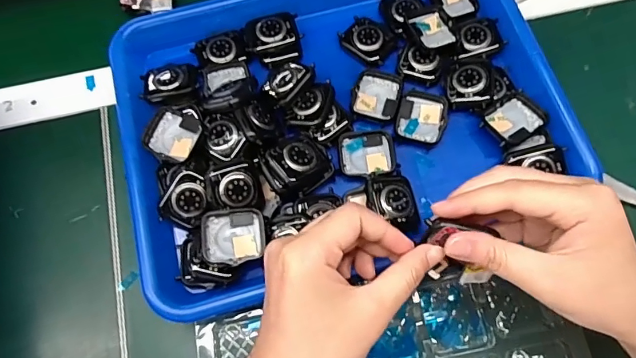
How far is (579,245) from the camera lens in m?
0.233

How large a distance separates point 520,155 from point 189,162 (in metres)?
0.242

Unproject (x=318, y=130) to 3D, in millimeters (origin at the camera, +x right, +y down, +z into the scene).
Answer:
(1, -37, 344)

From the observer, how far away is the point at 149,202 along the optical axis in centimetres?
32.3

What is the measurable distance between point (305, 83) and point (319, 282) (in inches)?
7.06

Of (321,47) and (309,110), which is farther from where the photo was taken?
(321,47)

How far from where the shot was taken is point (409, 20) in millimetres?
375

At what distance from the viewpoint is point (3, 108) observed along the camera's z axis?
1.277 feet

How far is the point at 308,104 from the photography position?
348 millimetres

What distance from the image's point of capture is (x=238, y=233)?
31.6 centimetres

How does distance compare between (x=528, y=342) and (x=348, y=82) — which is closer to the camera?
(x=528, y=342)

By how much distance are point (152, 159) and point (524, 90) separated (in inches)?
11.49

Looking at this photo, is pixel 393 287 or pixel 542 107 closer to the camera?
pixel 393 287

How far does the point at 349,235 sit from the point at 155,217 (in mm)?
156

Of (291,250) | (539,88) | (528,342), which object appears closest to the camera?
(291,250)

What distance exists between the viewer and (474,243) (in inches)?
9.79

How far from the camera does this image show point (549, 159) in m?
0.328

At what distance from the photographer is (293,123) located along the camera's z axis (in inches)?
13.81

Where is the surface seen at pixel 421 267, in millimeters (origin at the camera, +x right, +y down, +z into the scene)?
(57, 49, 250)

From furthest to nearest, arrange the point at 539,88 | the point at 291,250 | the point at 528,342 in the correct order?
the point at 539,88
the point at 528,342
the point at 291,250

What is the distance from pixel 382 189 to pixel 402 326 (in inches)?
3.95

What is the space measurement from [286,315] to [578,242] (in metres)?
0.155

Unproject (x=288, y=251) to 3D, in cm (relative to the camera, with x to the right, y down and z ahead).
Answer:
(-1.5, 3.7, 22.9)
